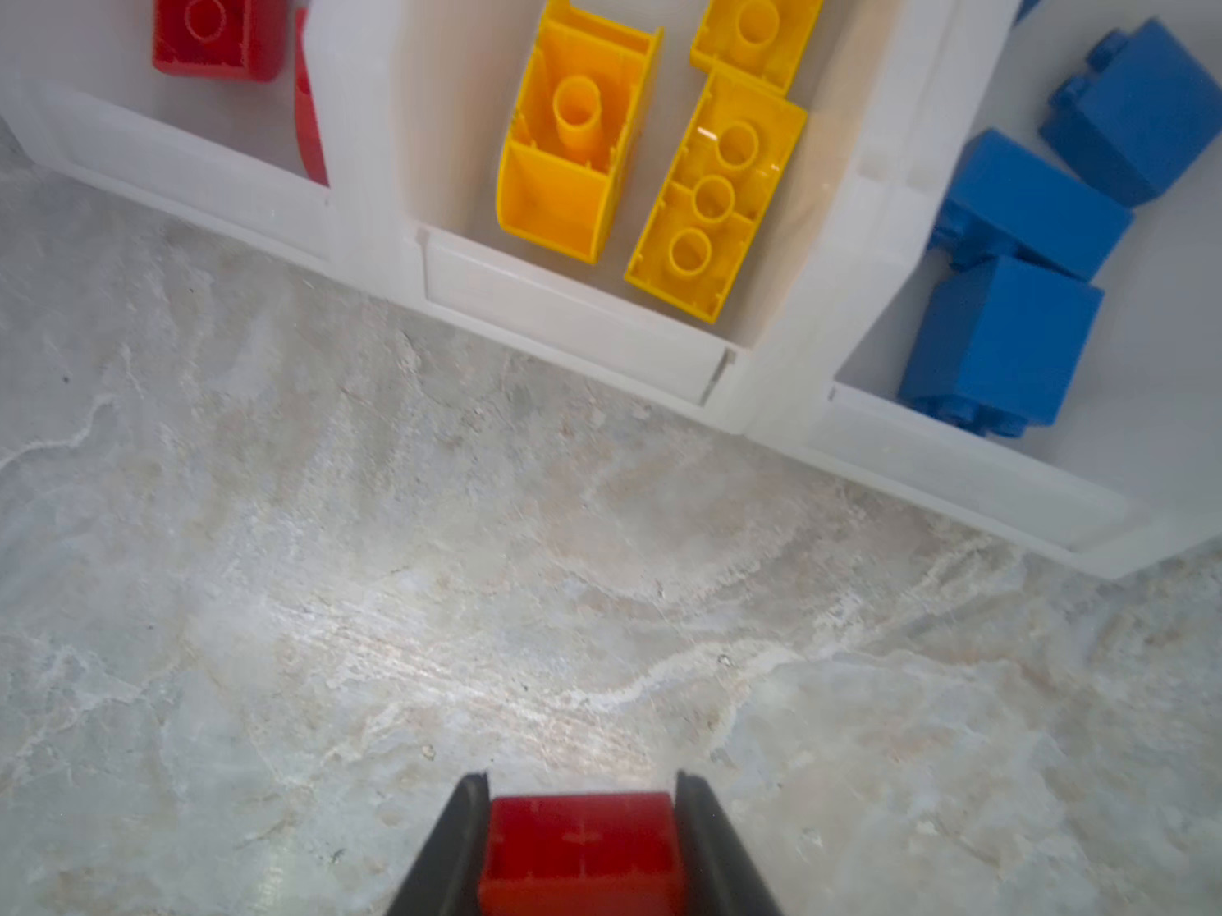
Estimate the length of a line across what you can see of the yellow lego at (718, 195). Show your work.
True size: about 3.2 cm
Endpoints: (668, 173), (763, 215)
Size in pixels = sqrt((763 - 668)^2 + (215 - 173)^2) = 104 px
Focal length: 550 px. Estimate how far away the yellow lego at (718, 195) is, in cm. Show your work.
Depth = focal length * true size / size in pixels = 550 * 3.2 / 104 = 16.9 cm
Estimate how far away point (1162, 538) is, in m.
0.15
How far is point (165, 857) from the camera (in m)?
0.23
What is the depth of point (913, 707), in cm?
20.7
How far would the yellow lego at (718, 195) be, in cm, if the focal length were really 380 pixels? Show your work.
Depth = focal length * true size / size in pixels = 380 * 3.2 / 104 = 11.7 cm
